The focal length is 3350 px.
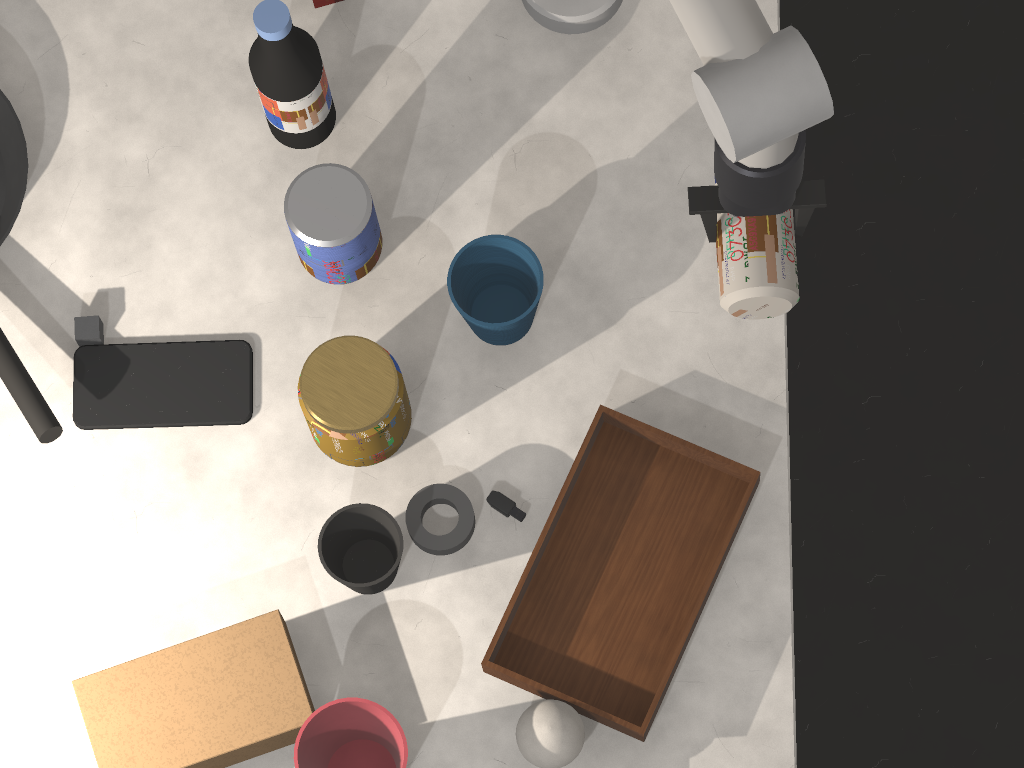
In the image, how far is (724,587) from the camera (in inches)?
109.90

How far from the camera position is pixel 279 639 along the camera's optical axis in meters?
2.739

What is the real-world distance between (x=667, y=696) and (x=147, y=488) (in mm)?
475

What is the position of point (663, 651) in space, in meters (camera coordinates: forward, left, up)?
(2.776, -0.126, -0.222)

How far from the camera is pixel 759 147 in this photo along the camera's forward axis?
236.6cm

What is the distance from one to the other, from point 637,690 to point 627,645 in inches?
1.53

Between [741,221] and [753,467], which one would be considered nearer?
[741,221]

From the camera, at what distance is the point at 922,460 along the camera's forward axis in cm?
352.7

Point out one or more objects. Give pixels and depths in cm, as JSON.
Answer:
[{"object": "cup", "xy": [496, 287], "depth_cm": 286.9}, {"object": "plug", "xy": [505, 505], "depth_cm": 280.7}]

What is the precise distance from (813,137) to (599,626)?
1.002 m

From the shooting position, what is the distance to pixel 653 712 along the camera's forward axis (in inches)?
107.44

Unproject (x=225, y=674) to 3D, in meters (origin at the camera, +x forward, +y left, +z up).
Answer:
(2.733, 0.234, -0.237)

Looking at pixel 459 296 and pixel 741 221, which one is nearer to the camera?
pixel 741 221

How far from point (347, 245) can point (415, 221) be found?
0.123 m

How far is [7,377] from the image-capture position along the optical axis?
280.7cm

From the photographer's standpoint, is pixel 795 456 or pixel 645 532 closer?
pixel 645 532

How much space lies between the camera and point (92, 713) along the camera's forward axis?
2729 millimetres

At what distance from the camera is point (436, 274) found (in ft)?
9.446
